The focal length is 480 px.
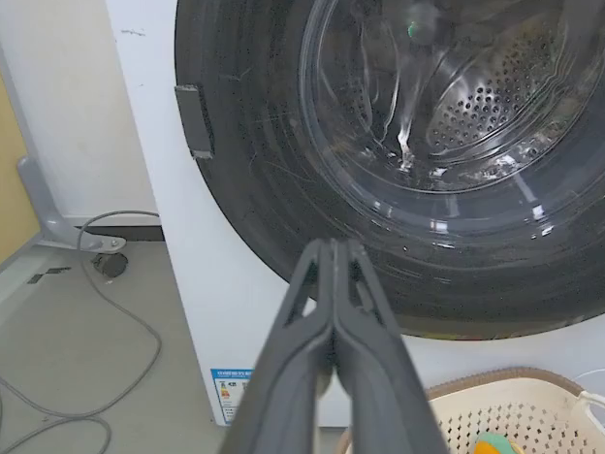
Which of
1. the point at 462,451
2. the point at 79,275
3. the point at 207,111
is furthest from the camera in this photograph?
the point at 79,275

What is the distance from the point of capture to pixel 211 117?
15.80 inches

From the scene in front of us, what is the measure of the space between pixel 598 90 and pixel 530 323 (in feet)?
0.755

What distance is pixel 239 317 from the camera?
0.549 m

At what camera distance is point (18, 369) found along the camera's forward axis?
85.4 cm

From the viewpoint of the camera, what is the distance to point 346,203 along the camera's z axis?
46.8 centimetres

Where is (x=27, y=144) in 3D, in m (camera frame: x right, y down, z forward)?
(-0.579, -0.175, 1.038)

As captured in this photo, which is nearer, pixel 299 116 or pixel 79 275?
pixel 299 116

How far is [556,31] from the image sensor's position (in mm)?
392

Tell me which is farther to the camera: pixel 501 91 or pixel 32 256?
pixel 32 256

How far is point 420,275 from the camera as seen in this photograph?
0.458m

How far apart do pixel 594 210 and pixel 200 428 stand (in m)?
0.594

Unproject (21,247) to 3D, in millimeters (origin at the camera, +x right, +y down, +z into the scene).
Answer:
(-593, 44, 1043)

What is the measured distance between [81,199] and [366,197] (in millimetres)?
855

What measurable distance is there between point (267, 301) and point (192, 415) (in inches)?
11.96

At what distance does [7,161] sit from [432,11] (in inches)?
36.19

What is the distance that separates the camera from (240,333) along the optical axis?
562 mm

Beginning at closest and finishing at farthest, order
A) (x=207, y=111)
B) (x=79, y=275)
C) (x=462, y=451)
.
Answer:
(x=207, y=111) < (x=462, y=451) < (x=79, y=275)

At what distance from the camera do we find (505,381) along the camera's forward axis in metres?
0.529

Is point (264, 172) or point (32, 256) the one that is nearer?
point (264, 172)

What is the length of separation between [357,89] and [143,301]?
0.712 m

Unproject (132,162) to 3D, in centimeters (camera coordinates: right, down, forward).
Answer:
(-36.6, -13.8, 104.9)

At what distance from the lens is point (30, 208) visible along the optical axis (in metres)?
1.060
